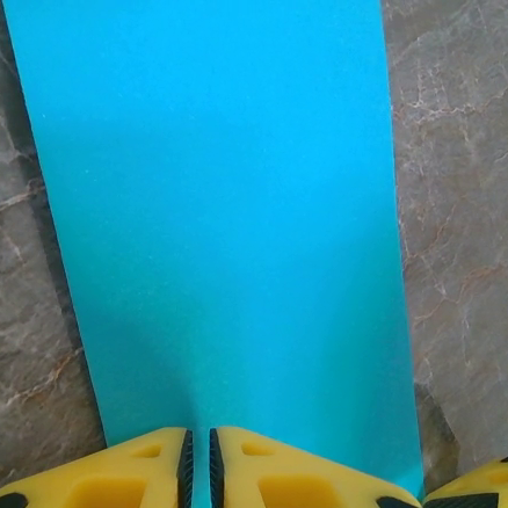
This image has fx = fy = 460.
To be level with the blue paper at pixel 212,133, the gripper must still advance 3 cm.
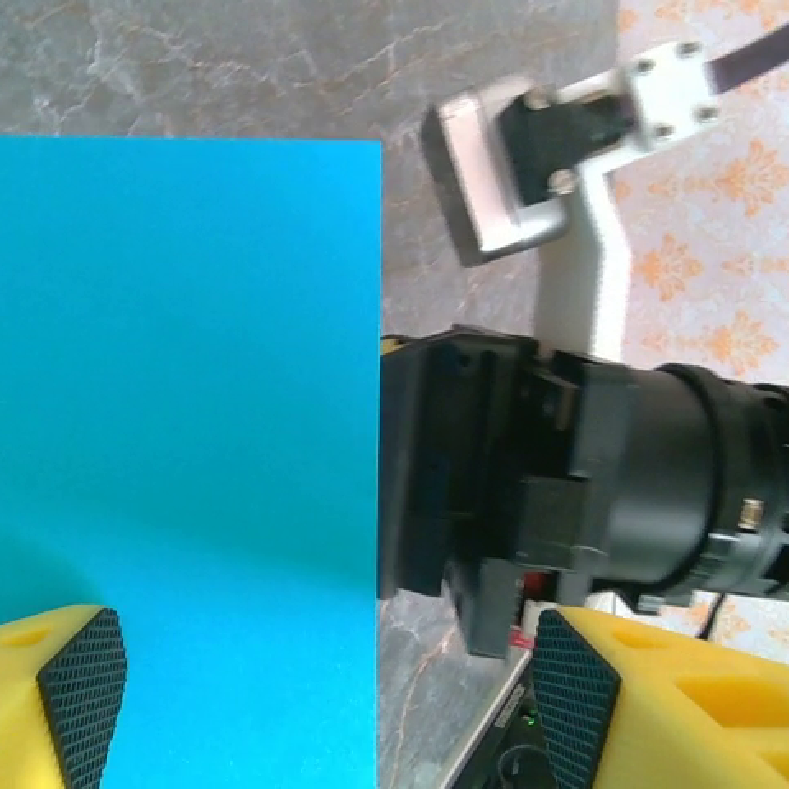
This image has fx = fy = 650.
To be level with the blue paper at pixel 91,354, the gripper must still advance 1 cm.
